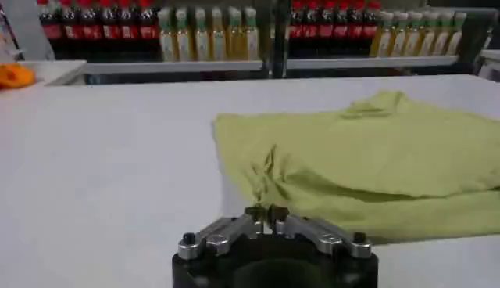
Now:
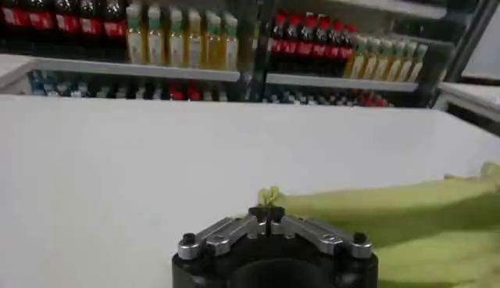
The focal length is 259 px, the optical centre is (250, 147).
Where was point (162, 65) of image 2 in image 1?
[190, 60]
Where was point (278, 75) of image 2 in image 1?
[300, 60]
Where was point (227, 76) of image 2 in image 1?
[250, 65]
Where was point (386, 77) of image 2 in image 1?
[418, 51]
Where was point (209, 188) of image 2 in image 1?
[209, 139]
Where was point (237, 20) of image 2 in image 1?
[256, 11]
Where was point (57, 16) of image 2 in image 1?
[104, 27]
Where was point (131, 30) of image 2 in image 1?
[162, 31]
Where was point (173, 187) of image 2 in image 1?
[179, 139]
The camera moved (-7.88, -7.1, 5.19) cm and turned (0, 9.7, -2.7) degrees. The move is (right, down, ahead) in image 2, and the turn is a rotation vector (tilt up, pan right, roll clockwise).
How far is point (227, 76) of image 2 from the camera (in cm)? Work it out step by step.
In image 1: (250, 65)
Lens distortion: small
Without the rotation = (250, 65) rotated by (0, -9.7, 2.7) degrees = (210, 63)
Shift in x = 210 - 227 = -17 px
Pixels from centre = 210 - 250 = -40 px
Depth = (focal length * move right - pixels from centre * move ahead) / shift = (259 * (-7.88) - (-40) * 5.19) / (-17) = (-2040.92 - (-207.6)) / (-17) = -1833.32 / (-17) = 107.8 cm
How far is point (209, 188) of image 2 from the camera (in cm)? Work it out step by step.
In image 1: (209, 139)
Lens distortion: small
Without the rotation = (209, 139) rotated by (0, -9.7, 2.7) degrees = (163, 136)
Shift in y = 136 - 188 = -52 px
Pixels from centre = 136 - 147 = -11 px
Depth = (focal length * move down - pixels from centre * move ahead) / shift = (259 * (-7.1) - (-11) * 5.19) / (-52) = (-1838.9 - (-57.09)) / (-52) = -1781.81 / (-52) = 34.3 cm
